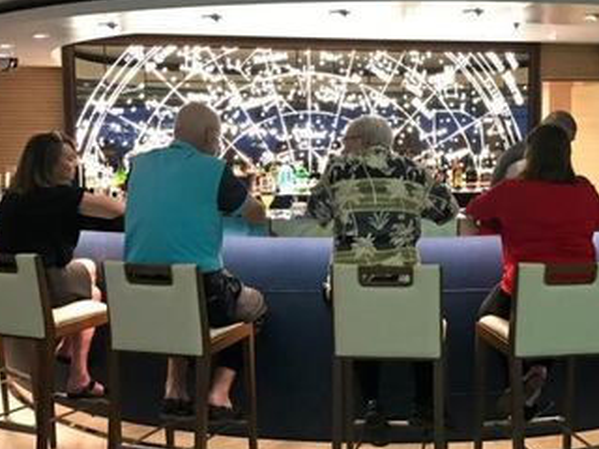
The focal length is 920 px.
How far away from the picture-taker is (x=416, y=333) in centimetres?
323

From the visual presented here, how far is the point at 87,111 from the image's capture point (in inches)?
381

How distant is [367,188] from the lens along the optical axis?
356 centimetres

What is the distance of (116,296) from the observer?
137 inches

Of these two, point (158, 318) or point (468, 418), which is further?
point (468, 418)

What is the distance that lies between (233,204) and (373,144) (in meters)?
0.61

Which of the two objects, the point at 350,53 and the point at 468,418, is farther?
the point at 350,53

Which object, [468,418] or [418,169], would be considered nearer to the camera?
[418,169]

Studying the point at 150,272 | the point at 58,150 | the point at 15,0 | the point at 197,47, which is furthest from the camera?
the point at 197,47

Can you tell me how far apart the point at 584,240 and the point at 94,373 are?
2.57 m

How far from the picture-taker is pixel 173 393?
397cm

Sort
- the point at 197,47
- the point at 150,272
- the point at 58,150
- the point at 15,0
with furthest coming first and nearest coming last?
the point at 197,47 > the point at 15,0 > the point at 58,150 > the point at 150,272

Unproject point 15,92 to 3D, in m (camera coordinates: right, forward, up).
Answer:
(-2.94, 9.83, 1.37)

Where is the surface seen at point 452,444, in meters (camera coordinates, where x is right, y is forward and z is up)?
(0.71, 4.26, -1.03)

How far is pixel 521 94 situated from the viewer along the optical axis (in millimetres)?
9730

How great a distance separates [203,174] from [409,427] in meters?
1.39

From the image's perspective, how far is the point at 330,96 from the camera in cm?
941

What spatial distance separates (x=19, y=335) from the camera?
3766mm

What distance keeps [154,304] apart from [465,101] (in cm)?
675

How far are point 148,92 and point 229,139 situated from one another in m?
0.94

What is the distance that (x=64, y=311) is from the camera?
13.1ft

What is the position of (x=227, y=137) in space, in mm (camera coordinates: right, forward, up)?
(-718, 9309, 873)

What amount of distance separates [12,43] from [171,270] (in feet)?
16.0
